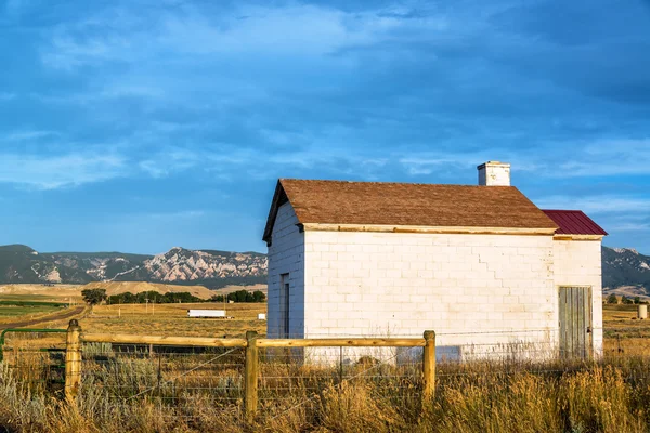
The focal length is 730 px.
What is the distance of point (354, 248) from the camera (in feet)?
63.2

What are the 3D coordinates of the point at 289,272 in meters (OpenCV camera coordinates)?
(-0.99, 1.57, 20.47)

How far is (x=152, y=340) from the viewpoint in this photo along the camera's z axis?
1031 centimetres

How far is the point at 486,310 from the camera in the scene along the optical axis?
65.8 ft

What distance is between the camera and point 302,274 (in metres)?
19.0

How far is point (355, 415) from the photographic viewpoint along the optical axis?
9641 mm

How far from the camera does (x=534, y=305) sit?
2042cm

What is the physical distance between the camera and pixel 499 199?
22250 mm

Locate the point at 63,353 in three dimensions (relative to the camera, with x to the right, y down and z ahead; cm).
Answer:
(-527, 276, 1467)

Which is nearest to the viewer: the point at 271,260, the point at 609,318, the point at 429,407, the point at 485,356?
the point at 429,407

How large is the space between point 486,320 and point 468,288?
1.03 m

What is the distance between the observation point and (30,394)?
11.4 meters

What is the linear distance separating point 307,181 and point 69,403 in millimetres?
12539

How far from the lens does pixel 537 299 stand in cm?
2047

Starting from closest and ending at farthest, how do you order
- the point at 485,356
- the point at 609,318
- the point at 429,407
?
the point at 429,407 < the point at 485,356 < the point at 609,318

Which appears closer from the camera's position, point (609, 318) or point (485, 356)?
point (485, 356)

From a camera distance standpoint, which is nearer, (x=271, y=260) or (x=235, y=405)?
(x=235, y=405)

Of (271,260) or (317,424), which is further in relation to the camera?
(271,260)

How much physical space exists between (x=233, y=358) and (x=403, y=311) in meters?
4.63

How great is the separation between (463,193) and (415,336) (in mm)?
5249

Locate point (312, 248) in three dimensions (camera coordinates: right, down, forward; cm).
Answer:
(-32, 83, 1895)

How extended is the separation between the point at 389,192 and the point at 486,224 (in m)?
3.15

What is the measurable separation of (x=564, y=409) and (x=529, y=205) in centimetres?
1308
